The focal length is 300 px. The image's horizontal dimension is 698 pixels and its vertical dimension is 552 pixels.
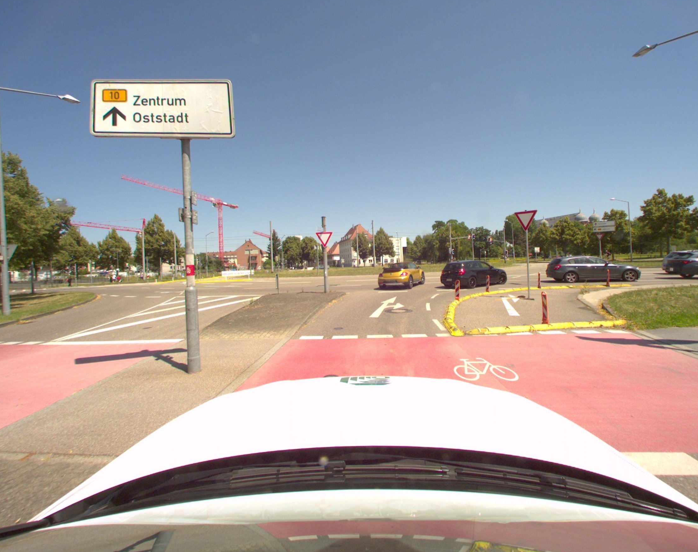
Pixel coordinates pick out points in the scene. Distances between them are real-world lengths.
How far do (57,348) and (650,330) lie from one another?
12475 mm

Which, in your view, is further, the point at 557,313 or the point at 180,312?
the point at 180,312

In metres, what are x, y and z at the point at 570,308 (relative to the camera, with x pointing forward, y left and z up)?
(8.64, -6.42, -0.91)

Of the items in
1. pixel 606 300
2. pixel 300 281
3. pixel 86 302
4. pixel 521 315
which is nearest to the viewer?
pixel 521 315

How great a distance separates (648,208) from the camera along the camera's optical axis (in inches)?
1643

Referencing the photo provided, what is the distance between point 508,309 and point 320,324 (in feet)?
17.7

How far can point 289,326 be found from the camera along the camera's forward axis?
721 cm

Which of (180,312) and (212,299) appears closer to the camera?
(180,312)

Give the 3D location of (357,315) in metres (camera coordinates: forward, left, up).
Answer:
(8.64, -0.26, -1.08)

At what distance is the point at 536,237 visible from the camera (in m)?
75.7

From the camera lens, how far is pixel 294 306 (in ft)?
33.7

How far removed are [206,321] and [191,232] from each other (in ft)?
17.6

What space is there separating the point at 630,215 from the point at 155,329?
69.2m

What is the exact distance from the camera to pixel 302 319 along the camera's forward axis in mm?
7824

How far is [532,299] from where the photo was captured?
34.3 ft

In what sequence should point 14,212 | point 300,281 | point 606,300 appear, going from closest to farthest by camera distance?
point 606,300 < point 14,212 < point 300,281

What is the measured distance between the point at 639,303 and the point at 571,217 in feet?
220

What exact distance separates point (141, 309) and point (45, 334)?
4745 mm

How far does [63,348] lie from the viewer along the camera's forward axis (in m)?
6.96

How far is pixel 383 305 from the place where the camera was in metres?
10.3

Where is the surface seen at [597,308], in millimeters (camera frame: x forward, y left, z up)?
(8323, -6968, -884)

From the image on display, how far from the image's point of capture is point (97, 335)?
27.2ft
